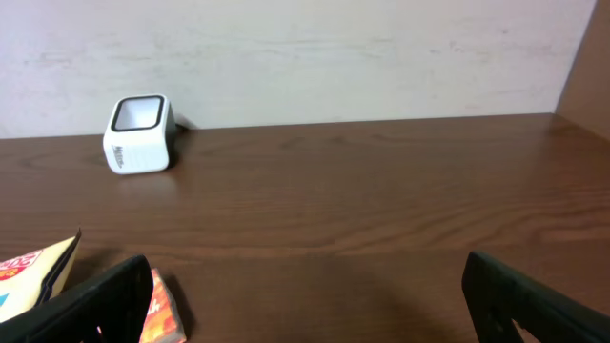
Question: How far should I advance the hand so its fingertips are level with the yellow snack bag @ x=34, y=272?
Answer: 4.8 inches forward.

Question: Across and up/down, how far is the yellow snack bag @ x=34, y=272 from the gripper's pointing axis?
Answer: Go 8.8 inches left and 4.4 inches down.

